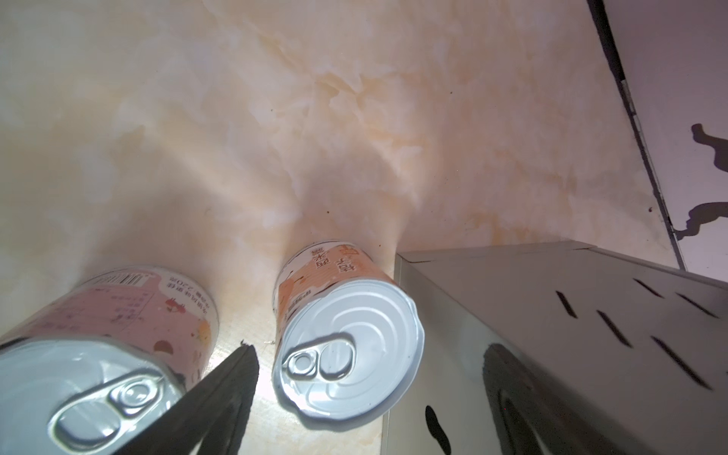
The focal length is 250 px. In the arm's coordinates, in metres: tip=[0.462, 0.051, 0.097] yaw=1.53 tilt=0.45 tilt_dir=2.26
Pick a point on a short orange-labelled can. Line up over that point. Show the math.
Short orange-labelled can: at (346, 346)
Going straight down, the gripper lands at: (344, 320)
Gap right in the picture ≈ 0.001 m
Gap up in the picture ≈ -0.014 m
Picture right, in the arm's axes = (cos(yaw), sin(yaw)) = (cos(1.53), sin(1.53)) = (0.041, 0.999)
Picture up, in the arm's axes = (-sin(yaw), cos(yaw)) = (-0.999, 0.041)
Move = gap right × picture right + gap up × picture up = 0.001 × (0.041, 0.999) + (-0.014) × (-0.999, 0.041) = (0.014, 0.000) m
New position = tip + move = (0.462, 0.051) + (0.014, 0.000) = (0.476, 0.051) m
Length of the move = √(0.014² + 0.000²) = 0.014 m
Lined up before moving (within 0.02 m)? 0.014 < 0.02, so yes
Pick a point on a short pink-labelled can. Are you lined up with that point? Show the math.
Short pink-labelled can: at (118, 315)
Going straight down, the gripper lands at: (344, 320)
Gap right in the picture ≈ -0.089 m
Gap up in the picture ≈ 0.012 m
Picture right, in the arm's axes = (cos(yaw), sin(yaw)) = (cos(1.53), sin(1.53)) = (0.041, 0.999)
Picture up, in the arm's axes = (-sin(yaw), cos(yaw)) = (-0.999, 0.041)
Move = gap right × picture right + gap up × picture up = -0.089 × (0.041, 0.999) + 0.012 × (-0.999, 0.041) = (-0.016, -0.088) m
New position = tip + move = (0.462, 0.051) + (-0.016, -0.088) = (0.446, -0.037) m
Length of the move = √((-0.016)² + (-0.088)²) = 0.089 m
Lined up (within 0.02 m)? 0.089 ≥ 0.02, so no
